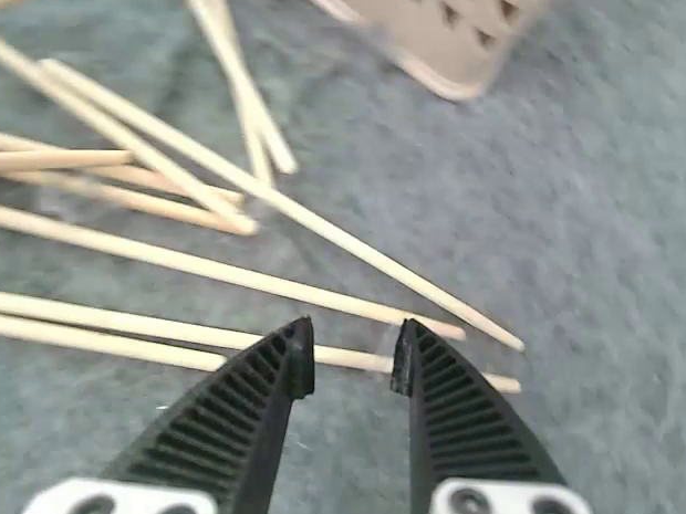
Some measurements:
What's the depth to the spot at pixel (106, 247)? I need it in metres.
Somewhere near 0.165 m.

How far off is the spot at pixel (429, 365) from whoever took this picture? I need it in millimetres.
Close to 111 mm.

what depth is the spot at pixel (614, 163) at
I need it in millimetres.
About 227 mm from the camera.

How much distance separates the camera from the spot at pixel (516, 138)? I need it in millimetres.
217 mm from the camera.

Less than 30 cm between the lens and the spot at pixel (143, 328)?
Yes.

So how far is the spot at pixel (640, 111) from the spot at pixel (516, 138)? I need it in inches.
Roughly 2.9 in.

